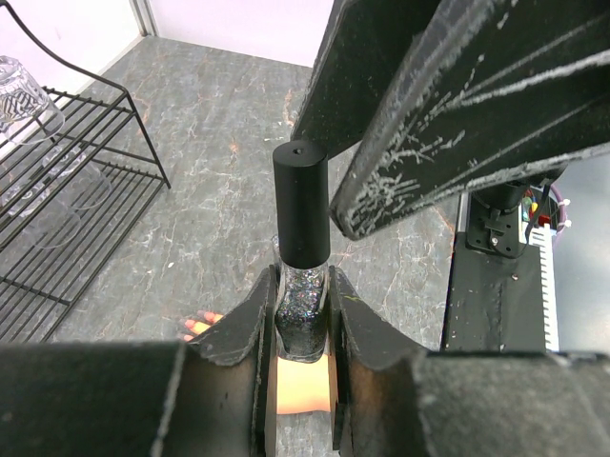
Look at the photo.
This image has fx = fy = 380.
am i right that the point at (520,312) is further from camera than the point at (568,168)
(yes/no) no
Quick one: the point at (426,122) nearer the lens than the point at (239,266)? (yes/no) yes
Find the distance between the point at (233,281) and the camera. 47.6 centimetres
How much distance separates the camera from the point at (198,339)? 8.0 centimetres
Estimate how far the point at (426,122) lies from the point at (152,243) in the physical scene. 49.3 centimetres
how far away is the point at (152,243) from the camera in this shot 50.6 centimetres
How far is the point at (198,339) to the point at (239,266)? 41.6 centimetres
